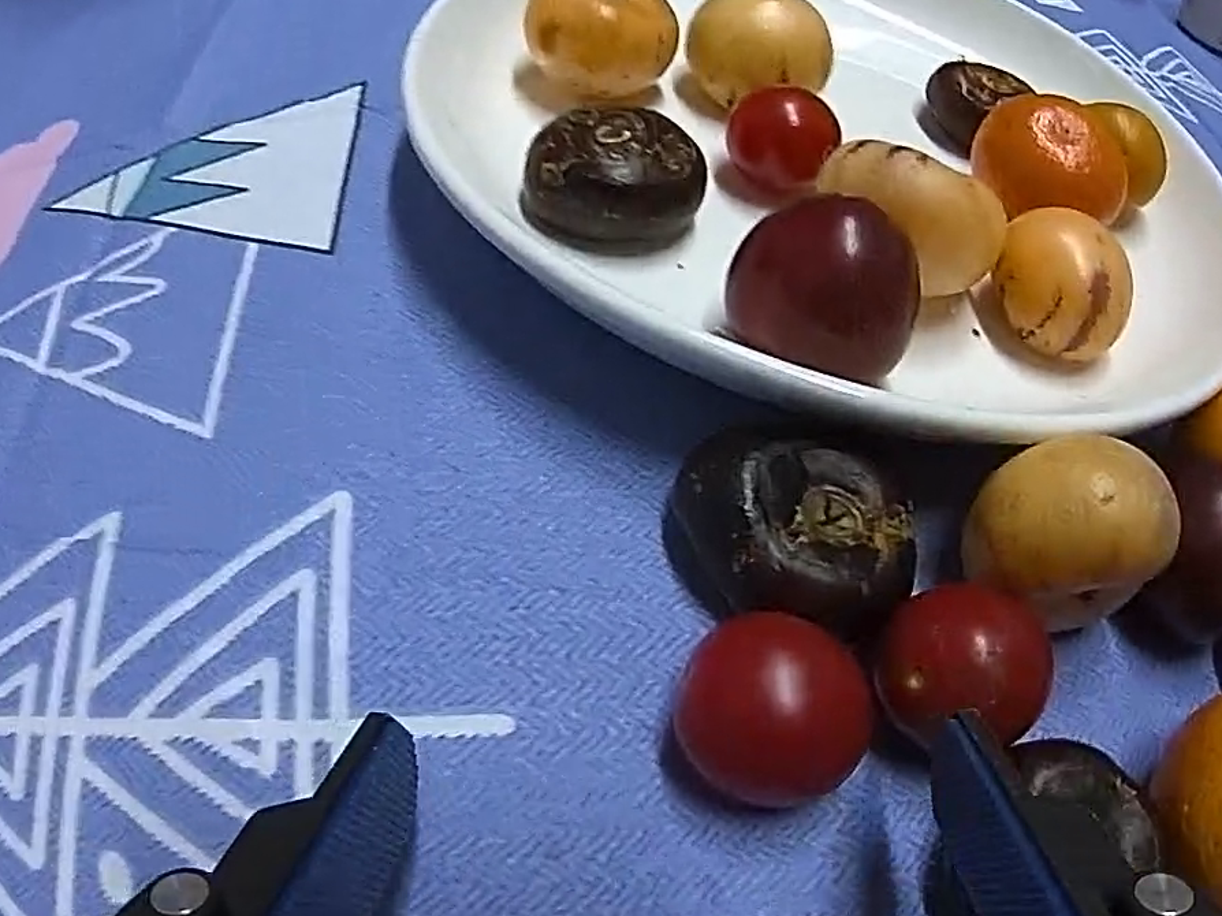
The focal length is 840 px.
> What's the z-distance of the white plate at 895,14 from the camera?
286 mm.
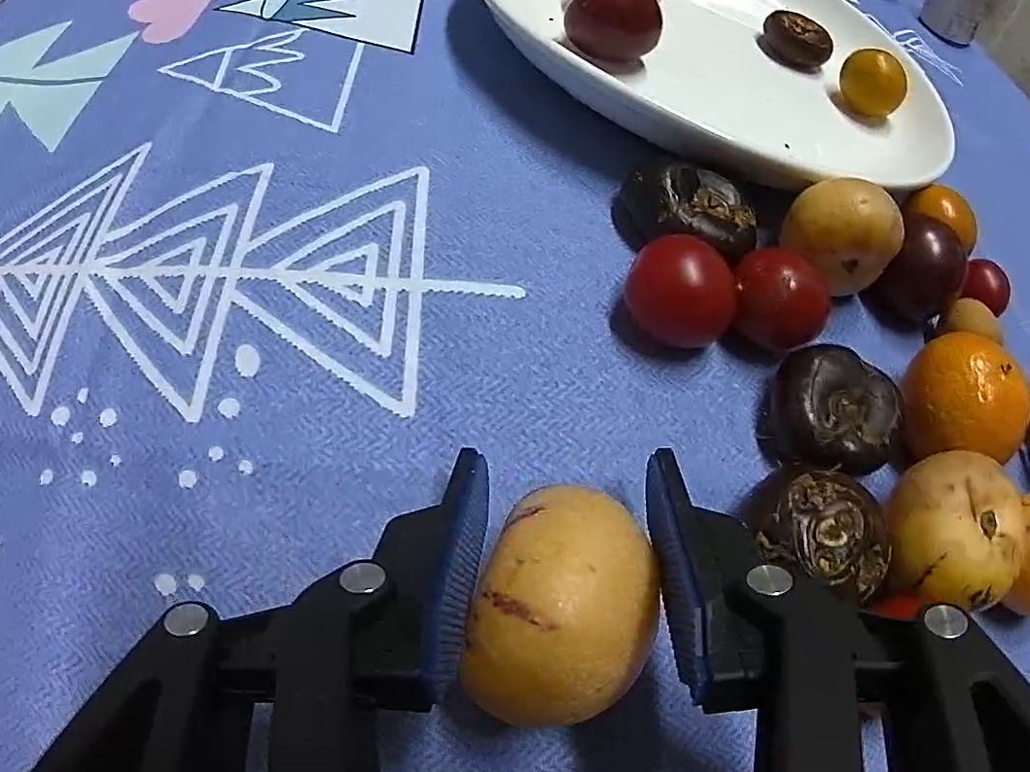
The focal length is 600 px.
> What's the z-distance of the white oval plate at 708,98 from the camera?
246 mm.
